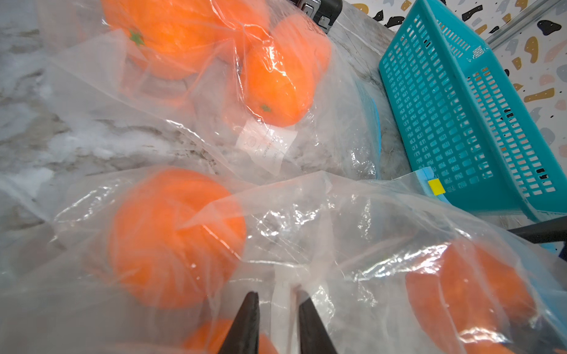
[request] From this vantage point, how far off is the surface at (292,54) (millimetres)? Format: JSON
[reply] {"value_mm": 156}
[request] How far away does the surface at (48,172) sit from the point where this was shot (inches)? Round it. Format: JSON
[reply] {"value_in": 5}
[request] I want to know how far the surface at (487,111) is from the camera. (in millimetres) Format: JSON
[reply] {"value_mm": 421}
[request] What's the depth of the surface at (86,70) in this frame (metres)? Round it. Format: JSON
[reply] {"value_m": 0.15}
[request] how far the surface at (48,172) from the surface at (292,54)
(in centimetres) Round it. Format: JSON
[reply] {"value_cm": 18}
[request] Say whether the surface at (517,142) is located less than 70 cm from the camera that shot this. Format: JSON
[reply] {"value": true}
